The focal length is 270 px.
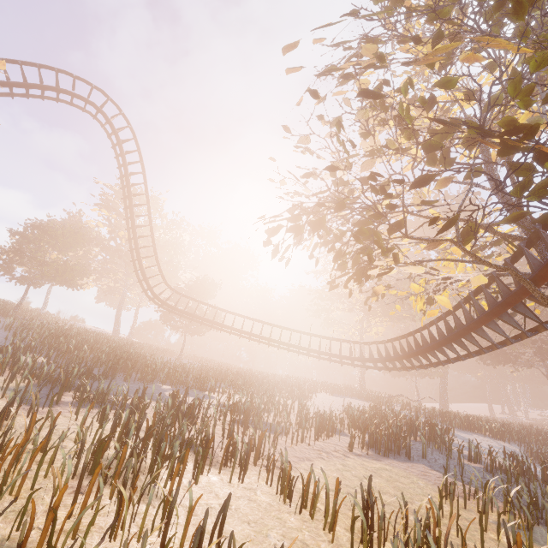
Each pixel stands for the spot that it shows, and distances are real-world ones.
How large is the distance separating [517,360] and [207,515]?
48719 mm

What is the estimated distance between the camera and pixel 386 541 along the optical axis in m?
6.04

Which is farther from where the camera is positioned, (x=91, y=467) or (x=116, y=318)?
(x=116, y=318)

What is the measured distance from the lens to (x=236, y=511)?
6.03m

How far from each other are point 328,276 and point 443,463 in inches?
1285

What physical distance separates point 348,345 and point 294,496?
67.1 m

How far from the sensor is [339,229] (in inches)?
370

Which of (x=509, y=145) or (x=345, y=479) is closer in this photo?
(x=509, y=145)

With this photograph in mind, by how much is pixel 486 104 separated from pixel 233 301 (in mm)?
61993

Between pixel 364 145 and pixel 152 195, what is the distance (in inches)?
1862

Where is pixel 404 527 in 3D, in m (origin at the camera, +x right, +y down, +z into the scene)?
(2.91, 5.66, 6.11)

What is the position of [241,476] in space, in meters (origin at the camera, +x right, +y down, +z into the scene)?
(-0.90, 5.68, 7.68)

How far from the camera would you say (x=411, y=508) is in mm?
7801

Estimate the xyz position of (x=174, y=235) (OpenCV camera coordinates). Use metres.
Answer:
(-18.95, -7.40, 52.06)

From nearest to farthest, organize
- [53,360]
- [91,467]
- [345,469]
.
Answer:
[91,467] → [345,469] → [53,360]

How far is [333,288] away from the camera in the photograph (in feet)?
33.7

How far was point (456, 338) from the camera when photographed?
40.0 feet

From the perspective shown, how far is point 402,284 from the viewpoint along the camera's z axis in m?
36.2

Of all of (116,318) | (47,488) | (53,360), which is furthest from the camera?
(116,318)

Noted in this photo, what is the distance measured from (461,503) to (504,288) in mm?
7076

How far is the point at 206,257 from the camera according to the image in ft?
201

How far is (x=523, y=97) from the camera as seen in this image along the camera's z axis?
15.4 ft

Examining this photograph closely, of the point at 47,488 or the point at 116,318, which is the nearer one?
the point at 47,488
